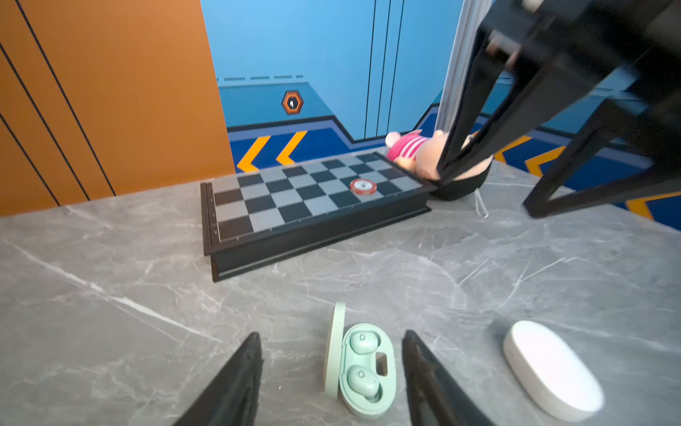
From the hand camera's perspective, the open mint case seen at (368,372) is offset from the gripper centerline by 0.079 m down.
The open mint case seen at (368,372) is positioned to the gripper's right.
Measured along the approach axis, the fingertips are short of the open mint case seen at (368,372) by 0.037 m.
